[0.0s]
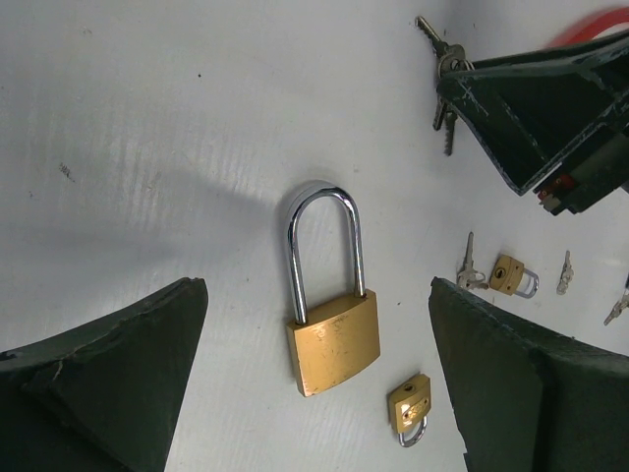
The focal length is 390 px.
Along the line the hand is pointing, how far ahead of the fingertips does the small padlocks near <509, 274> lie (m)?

0.096 m

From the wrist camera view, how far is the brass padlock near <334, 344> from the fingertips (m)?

0.075 m

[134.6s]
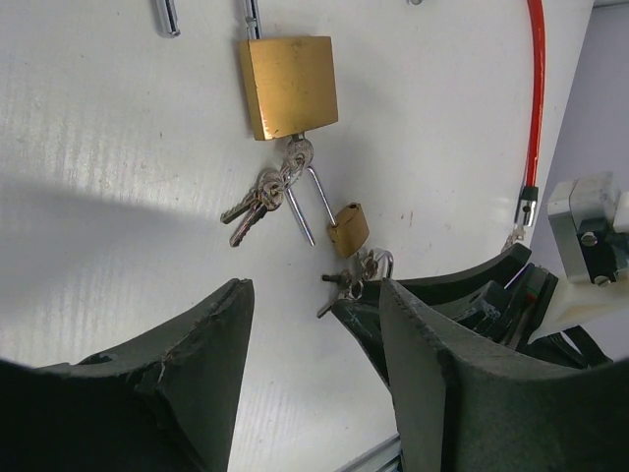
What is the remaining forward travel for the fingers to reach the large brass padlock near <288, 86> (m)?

0.095 m

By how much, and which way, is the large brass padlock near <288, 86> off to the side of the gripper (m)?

left: 0.014 m

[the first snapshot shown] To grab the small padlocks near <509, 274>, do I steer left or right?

right

